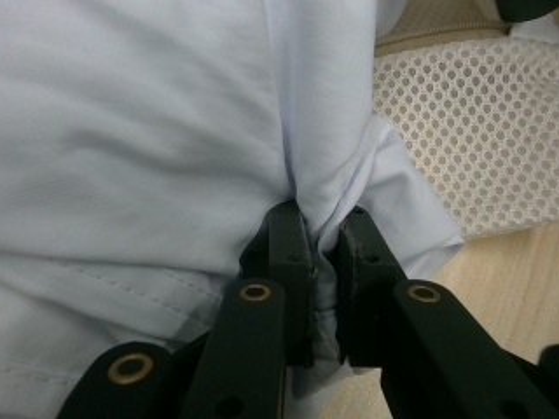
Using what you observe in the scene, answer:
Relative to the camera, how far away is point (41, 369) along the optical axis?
3.48 inches

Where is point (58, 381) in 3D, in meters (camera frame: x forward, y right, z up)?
(0.088, -0.052, -0.040)

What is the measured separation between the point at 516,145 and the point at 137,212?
12.1cm

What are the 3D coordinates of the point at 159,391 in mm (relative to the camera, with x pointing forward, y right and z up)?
(52, -17, -25)

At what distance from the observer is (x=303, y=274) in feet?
0.241

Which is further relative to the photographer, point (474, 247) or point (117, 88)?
point (474, 247)

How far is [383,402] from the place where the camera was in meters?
0.099

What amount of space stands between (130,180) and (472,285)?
0.109m

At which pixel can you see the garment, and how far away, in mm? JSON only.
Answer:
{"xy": [89, 131], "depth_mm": 88}

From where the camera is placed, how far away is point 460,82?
131 millimetres

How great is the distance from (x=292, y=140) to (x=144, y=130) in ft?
0.114

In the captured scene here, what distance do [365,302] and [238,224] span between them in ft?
0.118

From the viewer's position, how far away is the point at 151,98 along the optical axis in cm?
8.8

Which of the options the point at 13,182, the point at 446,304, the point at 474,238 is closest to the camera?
the point at 446,304

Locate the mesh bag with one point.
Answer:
(496, 131)

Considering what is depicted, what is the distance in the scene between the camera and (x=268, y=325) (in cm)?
6.0

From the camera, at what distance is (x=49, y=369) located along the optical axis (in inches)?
3.49

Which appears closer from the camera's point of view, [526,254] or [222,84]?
[222,84]

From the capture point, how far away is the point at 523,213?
0.123 metres
